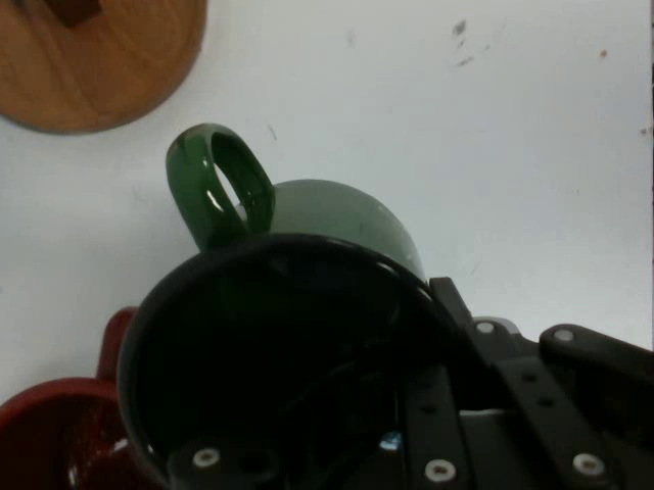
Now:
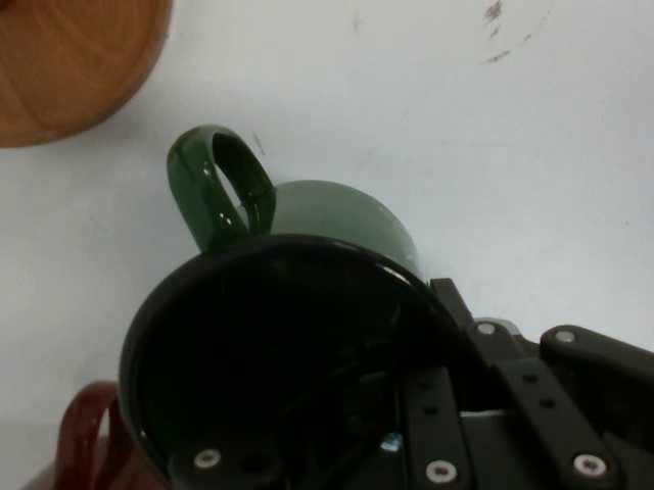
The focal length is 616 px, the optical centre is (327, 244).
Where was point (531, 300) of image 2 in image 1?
[501, 257]
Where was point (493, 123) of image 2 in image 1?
[462, 112]
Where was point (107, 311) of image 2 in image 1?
[143, 268]
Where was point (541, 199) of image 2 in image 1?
[504, 173]
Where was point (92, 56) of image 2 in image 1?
[141, 61]
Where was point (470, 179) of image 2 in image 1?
[445, 157]
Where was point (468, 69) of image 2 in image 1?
[441, 72]
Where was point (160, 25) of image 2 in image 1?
[196, 37]
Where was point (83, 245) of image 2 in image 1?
[125, 213]
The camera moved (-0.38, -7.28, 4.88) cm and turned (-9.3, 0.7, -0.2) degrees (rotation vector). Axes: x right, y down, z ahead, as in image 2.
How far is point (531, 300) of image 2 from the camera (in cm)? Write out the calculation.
In image 1: (501, 257)
Lens distortion: small
Corrected for the turn = (501, 257) rotated by (9.3, -0.7, 0.2) degrees = (495, 157)
Shift in y = 157 - 300 = -143 px
Pixels from centre = 157 - 244 = -87 px
Depth = (focal length * move down - pixels from centre * move ahead) / shift = (616 * (-7.28) - (-87) * 4.88) / (-143) = (-4484.48 - (-424.56)) / (-143) = -4059.92 / (-143) = 28.4 cm
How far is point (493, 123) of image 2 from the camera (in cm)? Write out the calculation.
In image 1: (462, 112)
Lens distortion: small
Corrected for the turn = (462, 112) rotated by (9.3, -0.7, 0.2) degrees = (461, 4)
Shift in y = 4 - 123 = -119 px
Pixels from centre = 4 - 244 = -240 px
Depth = (focal length * move down - pixels from centre * move ahead) / shift = (616 * (-7.28) - (-240) * 4.88) / (-119) = (-4484.48 - (-1171.2)) / (-119) = -3313.28 / (-119) = 27.8 cm
